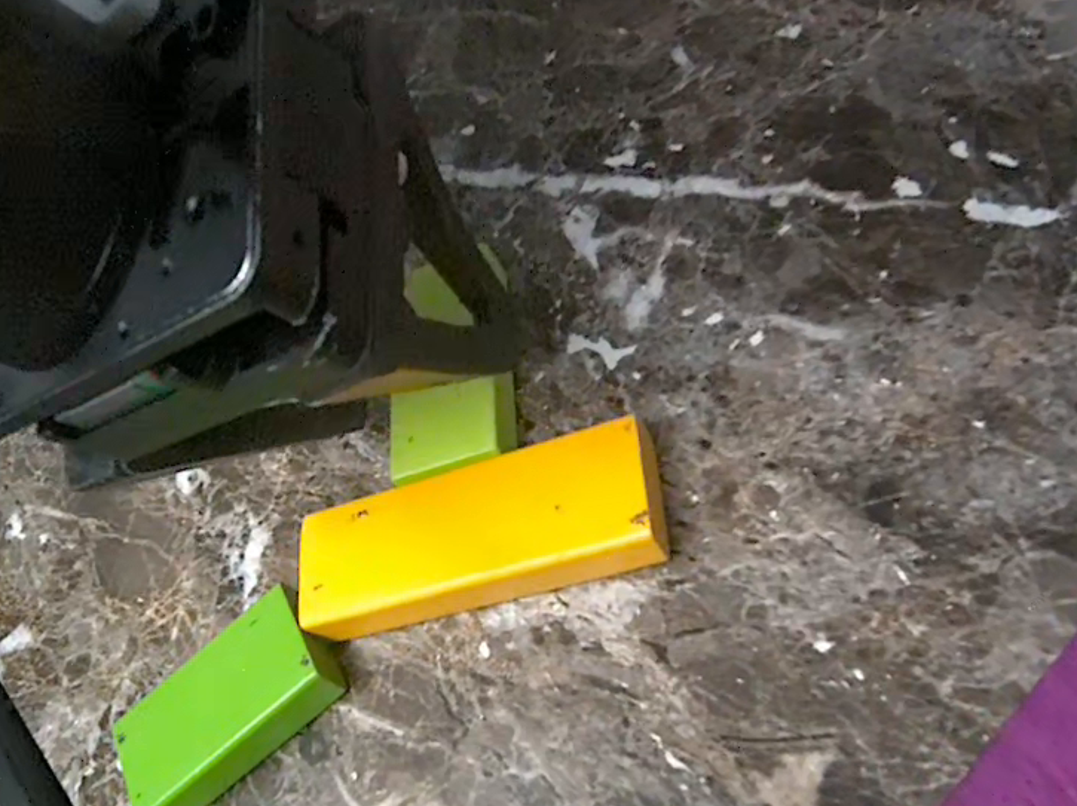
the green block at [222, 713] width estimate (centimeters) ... 3.1
